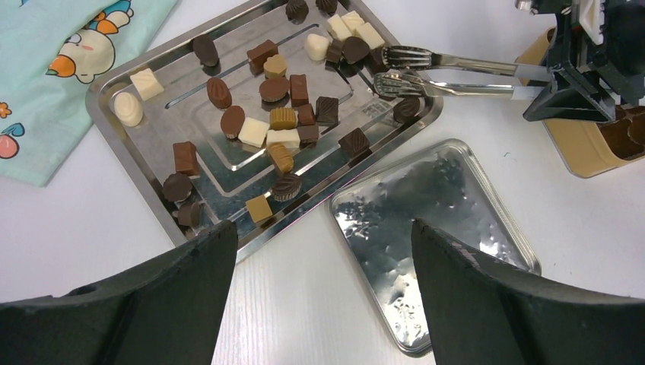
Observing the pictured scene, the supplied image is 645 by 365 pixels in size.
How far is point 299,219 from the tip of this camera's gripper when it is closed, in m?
0.206

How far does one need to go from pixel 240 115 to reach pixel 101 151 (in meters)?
0.152

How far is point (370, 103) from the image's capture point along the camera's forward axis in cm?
39.8

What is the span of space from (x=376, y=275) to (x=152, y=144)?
277mm

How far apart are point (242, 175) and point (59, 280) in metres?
0.198

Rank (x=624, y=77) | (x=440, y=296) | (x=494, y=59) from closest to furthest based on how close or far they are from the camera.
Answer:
(x=440, y=296), (x=624, y=77), (x=494, y=59)

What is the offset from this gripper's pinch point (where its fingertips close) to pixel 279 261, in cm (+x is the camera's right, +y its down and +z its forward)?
(-4.7, 6.2, 18.9)

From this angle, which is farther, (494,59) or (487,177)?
(494,59)

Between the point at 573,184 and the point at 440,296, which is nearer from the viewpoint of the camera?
the point at 440,296

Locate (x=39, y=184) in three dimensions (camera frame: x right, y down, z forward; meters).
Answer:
(-0.287, 0.001, 0.324)

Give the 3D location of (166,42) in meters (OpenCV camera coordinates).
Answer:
(-0.188, -0.166, 0.382)

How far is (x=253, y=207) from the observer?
1.098 ft

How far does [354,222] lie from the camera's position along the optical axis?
13.95 inches

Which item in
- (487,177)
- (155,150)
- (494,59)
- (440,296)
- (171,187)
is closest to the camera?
(440,296)

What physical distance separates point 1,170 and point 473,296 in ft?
1.367

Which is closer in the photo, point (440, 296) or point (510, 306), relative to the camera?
point (510, 306)

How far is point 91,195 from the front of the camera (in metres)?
0.333

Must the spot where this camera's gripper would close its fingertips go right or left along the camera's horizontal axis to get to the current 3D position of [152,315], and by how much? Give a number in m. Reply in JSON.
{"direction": "left", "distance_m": 0.039}

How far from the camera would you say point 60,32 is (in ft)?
1.111

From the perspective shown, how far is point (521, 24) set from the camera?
1.507ft

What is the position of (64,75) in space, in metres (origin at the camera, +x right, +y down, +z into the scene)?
(-0.270, -0.111, 0.333)

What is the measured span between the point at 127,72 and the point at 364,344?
1.272 ft

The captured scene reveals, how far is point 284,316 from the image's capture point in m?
0.325

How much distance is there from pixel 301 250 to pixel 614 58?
0.308m

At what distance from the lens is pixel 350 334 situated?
1.072 feet

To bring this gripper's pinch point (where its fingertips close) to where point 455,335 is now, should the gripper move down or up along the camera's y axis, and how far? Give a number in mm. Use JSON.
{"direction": "down", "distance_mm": 26}

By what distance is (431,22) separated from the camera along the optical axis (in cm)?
44.2
